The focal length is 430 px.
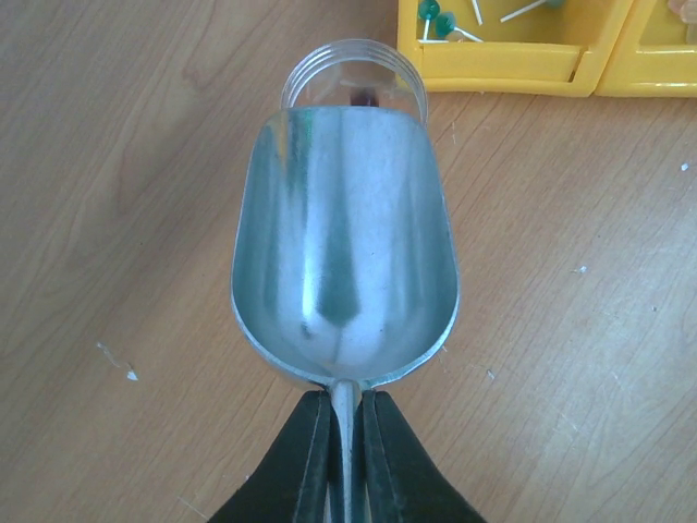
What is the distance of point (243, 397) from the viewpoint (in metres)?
0.289

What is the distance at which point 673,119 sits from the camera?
0.278 metres

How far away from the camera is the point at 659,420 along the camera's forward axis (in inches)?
10.49

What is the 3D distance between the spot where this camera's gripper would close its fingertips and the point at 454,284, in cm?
4.1

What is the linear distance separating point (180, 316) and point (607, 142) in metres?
0.313

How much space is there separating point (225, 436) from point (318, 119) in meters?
0.239

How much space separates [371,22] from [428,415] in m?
0.274

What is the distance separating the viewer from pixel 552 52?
0.244m

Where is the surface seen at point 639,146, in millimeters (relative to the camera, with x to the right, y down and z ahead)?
(196, -78, 279)

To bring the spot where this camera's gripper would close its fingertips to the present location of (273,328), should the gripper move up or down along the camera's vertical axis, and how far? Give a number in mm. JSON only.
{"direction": "up", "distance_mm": 18}

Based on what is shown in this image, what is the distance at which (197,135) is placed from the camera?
0.305m

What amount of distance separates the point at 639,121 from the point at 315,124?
261 mm

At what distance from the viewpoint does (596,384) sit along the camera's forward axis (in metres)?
0.271

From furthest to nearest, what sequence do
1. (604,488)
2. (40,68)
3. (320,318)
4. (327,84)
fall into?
1. (40,68)
2. (604,488)
3. (327,84)
4. (320,318)

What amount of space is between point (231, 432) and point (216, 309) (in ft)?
0.274

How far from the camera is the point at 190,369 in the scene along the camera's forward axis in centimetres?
29.4

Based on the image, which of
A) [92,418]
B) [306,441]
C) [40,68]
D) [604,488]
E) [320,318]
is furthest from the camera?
[40,68]

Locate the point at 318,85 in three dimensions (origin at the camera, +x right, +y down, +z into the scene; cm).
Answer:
(-1.0, -7.0, 16.7)

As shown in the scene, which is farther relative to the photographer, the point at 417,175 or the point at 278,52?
the point at 278,52

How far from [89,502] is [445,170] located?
337 millimetres

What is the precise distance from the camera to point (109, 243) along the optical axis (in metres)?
0.305

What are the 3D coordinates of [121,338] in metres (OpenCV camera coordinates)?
(-0.158, 0.053, 0.300)

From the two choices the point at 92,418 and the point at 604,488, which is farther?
the point at 92,418

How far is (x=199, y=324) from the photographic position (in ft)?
0.969

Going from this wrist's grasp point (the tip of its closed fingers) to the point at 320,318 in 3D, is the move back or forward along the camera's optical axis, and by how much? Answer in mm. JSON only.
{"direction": "forward", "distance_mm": 18}

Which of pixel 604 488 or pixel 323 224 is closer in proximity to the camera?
pixel 323 224

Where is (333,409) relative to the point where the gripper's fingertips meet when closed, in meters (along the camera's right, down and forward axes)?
(-0.003, -0.006, -0.013)
